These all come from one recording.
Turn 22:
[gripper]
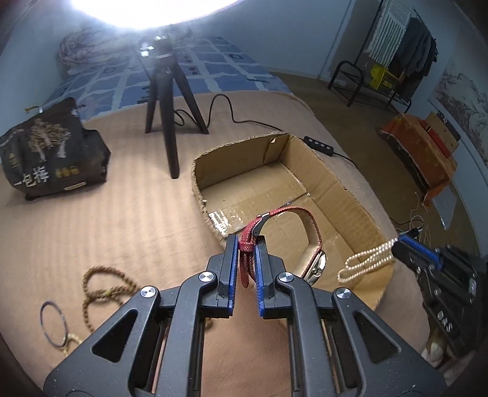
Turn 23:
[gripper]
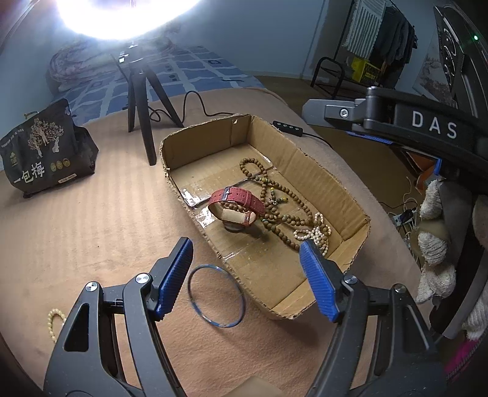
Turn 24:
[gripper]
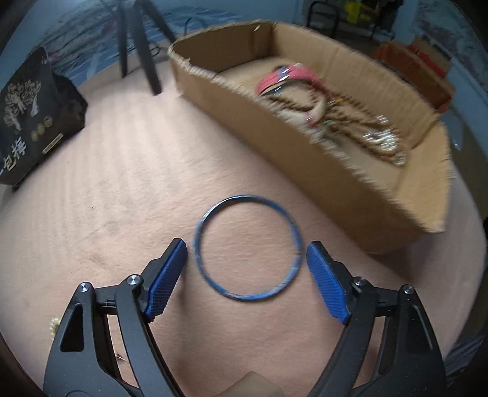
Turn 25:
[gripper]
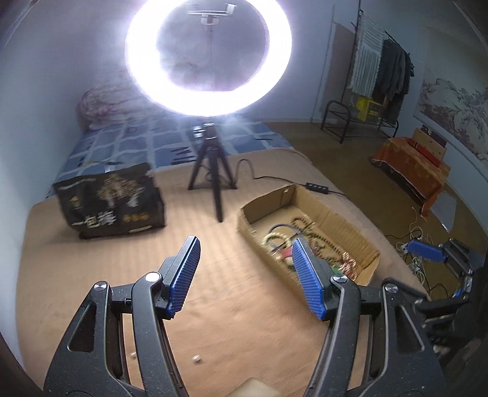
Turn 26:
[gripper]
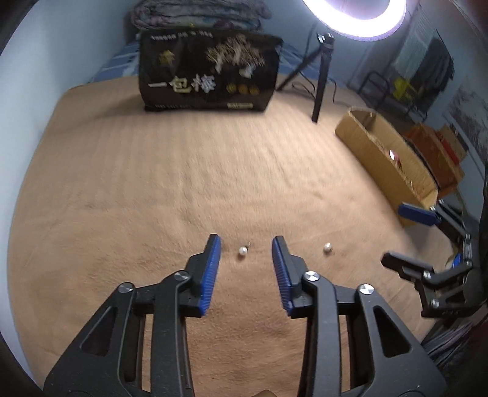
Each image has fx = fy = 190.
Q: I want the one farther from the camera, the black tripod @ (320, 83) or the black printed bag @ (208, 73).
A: the black tripod
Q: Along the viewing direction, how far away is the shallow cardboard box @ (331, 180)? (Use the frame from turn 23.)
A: 0.236 m
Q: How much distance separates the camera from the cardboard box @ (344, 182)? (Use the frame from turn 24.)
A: 0.083 m
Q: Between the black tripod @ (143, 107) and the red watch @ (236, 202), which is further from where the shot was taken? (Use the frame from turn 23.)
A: the black tripod
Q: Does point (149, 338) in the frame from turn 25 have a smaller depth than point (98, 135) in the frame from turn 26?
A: yes
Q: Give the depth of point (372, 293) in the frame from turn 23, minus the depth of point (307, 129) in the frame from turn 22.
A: -0.348 m
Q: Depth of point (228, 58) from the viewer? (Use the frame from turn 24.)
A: 0.194 m
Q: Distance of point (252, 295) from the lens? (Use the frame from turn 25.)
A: 0.281 m
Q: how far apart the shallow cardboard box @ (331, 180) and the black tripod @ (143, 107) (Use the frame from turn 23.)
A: 0.302 m
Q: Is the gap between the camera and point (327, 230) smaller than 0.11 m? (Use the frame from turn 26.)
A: no
